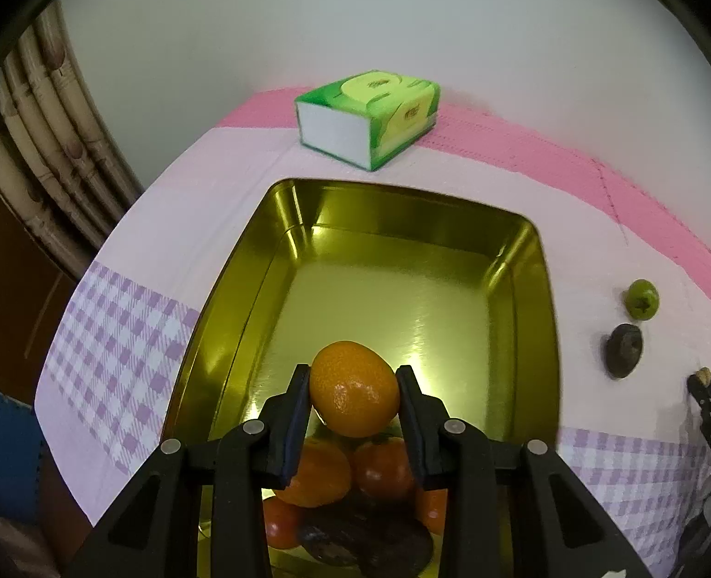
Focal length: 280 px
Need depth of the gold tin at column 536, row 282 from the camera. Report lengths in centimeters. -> 14.3 centimeters.
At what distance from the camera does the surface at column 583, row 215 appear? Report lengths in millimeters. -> 225 millimeters.
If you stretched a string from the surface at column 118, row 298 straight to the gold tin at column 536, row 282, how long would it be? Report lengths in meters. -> 0.323 meters.
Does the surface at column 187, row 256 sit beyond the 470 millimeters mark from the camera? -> No.
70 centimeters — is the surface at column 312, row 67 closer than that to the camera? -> Yes.
